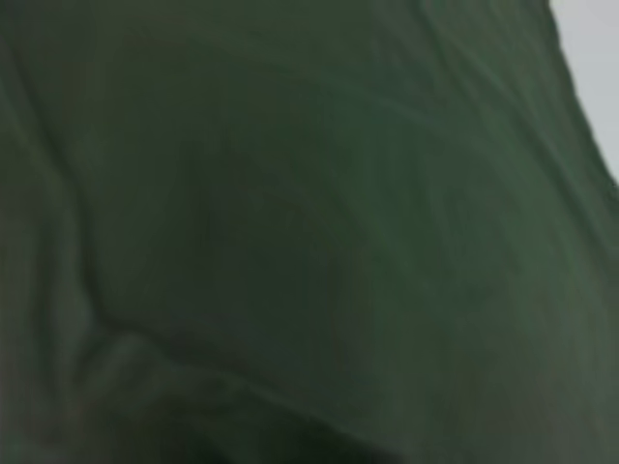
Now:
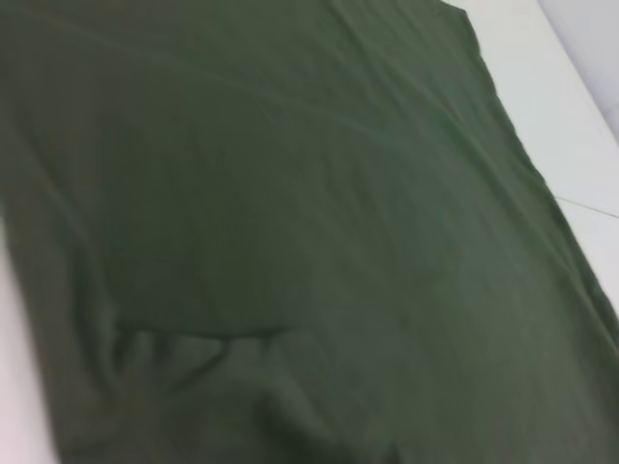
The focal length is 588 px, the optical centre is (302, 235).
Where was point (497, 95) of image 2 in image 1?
[577, 93]
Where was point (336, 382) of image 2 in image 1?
[352, 411]
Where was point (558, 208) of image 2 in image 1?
out of view
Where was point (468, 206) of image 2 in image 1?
[533, 214]
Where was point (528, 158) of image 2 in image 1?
[607, 165]
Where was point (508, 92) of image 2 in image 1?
[589, 90]
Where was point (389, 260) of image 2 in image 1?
[432, 270]
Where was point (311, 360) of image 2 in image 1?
[325, 382]
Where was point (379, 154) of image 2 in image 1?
[434, 146]
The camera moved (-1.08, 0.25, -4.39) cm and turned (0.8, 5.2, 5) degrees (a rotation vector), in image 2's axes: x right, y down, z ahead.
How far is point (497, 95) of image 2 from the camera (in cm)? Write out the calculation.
In image 1: (577, 93)
Lens distortion: small
With the camera's turn undone = (577, 93) rotated by (-0.8, -5.2, -5) degrees = (501, 86)
Shift in y = 86 - 95 = -9 px, too small to triangulate
Depth by eye ≈ 60.5 cm
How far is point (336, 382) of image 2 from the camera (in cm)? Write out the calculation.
In image 1: (352, 411)
Lens distortion: small
With the camera's turn undone = (352, 411) rotated by (-0.8, -5.2, -5) degrees = (314, 416)
Shift in y = 416 - 382 = 34 px
Pixels from centre = 416 - 235 = 181 px
Depth = (focal length * move down - pixels from centre * move ahead) / shift = (588 * 0.25 - 181 * (-4.39)) / 34 = (147 - (-794.59)) / 34 = 941.59 / 34 = 27.7 cm
